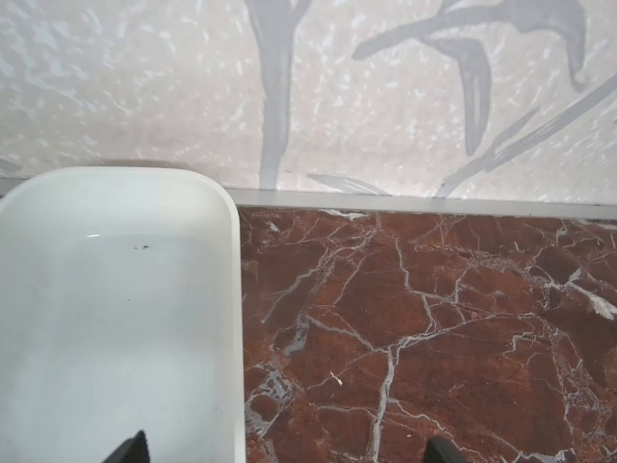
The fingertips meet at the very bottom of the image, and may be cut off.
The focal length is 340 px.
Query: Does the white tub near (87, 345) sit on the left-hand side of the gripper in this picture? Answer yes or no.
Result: Yes.
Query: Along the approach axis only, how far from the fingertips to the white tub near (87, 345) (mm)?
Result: 138mm.
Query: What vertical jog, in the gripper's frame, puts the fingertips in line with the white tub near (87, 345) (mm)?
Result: Down 78mm.
